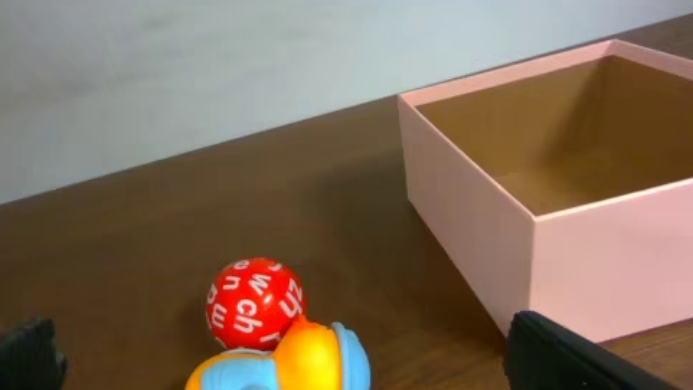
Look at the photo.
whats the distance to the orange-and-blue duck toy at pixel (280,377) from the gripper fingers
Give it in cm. ~17.3 cm
